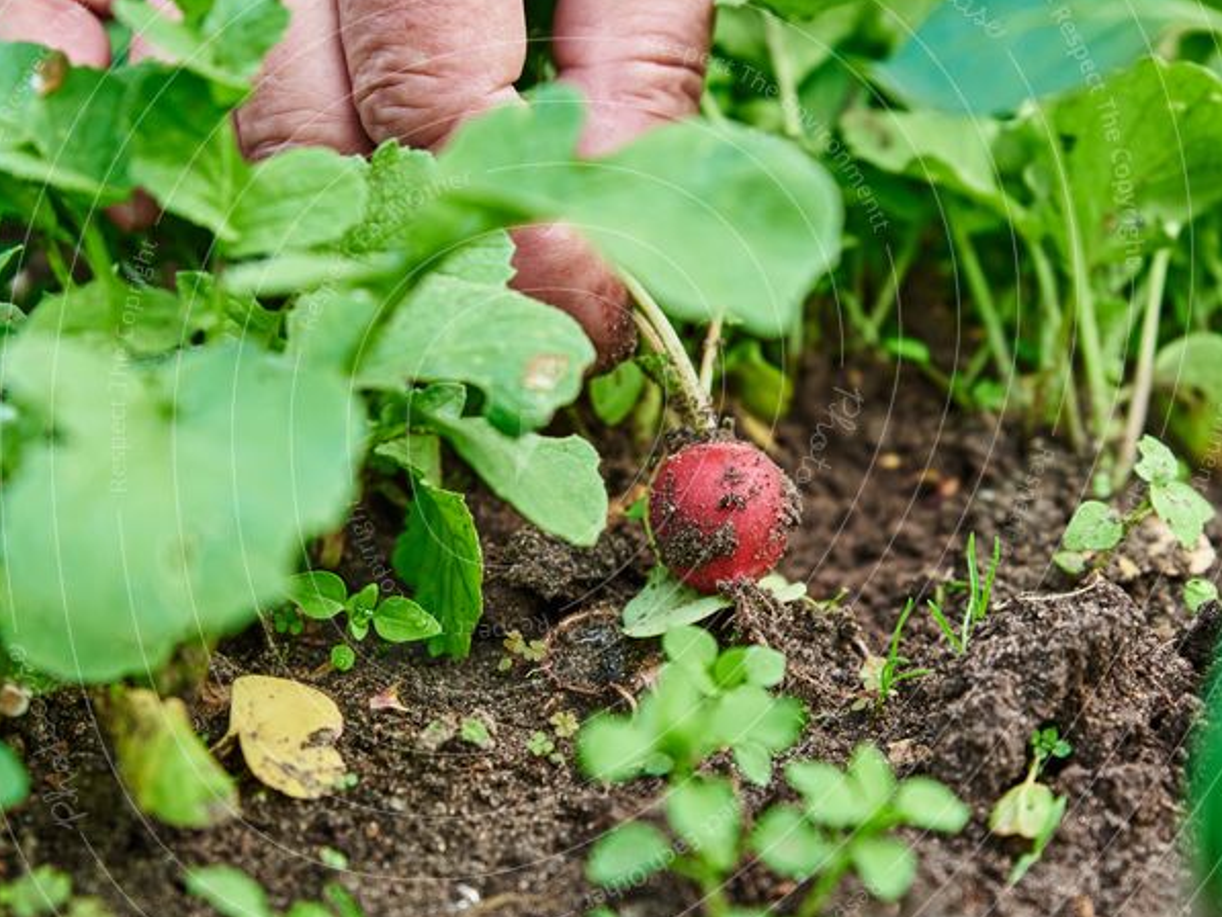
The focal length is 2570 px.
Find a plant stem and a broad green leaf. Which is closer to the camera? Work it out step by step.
Plant stem: at (1145, 363), depth ≈ 41.7 cm
Broad green leaf: at (656, 207), depth ≈ 27.8 cm
Depths: 27.8 < 41.7
Closer to the camera: broad green leaf
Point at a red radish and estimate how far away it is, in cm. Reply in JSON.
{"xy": [721, 512], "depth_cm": 35.0}
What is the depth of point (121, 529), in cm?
27.4
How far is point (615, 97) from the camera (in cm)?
38.2
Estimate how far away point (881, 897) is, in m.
0.314
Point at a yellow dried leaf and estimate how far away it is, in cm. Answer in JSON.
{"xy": [287, 735], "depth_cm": 33.3}
